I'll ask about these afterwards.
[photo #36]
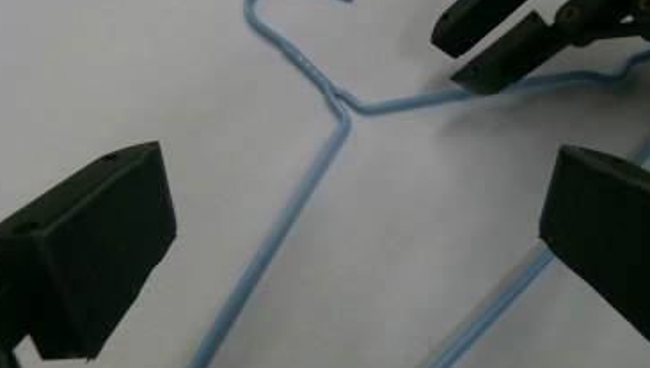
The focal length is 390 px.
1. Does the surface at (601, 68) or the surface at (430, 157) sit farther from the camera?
surface at (601, 68)
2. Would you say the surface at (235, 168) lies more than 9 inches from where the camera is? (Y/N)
N
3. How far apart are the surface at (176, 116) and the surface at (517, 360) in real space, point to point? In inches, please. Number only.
6.8
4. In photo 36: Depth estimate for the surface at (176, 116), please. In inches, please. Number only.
6.9
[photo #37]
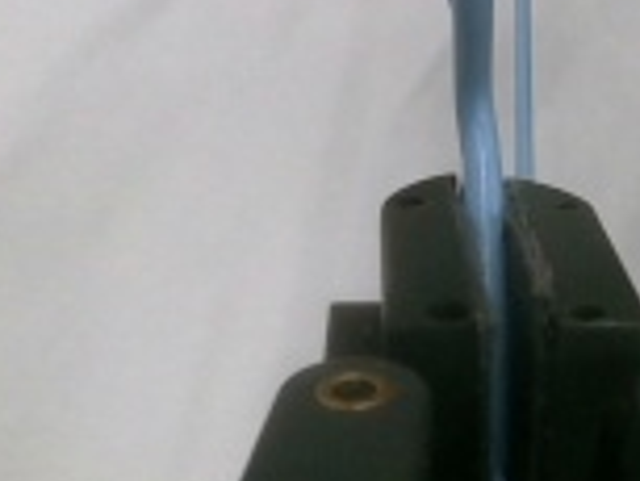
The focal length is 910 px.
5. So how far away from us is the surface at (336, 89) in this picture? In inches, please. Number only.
12.3
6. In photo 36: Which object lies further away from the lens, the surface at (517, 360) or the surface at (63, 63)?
surface at (63, 63)
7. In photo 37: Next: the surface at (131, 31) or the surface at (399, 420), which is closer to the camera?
surface at (399, 420)
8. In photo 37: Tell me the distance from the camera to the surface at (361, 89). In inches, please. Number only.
12.4
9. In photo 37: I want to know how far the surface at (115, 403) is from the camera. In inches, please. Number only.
10.0
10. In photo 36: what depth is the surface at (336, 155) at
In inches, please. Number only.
6.8
